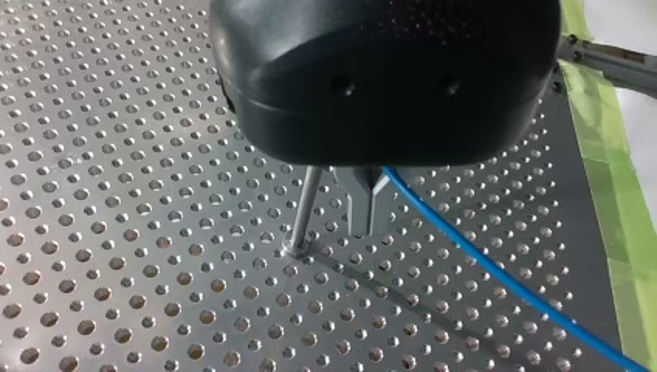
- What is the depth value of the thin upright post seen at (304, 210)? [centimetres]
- 27cm
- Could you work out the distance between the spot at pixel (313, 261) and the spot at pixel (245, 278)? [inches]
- 2in
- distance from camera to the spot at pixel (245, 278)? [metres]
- 0.29m
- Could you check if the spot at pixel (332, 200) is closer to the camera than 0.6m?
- yes
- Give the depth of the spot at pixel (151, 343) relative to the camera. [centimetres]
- 26cm
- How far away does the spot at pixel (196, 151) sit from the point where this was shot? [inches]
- 13in
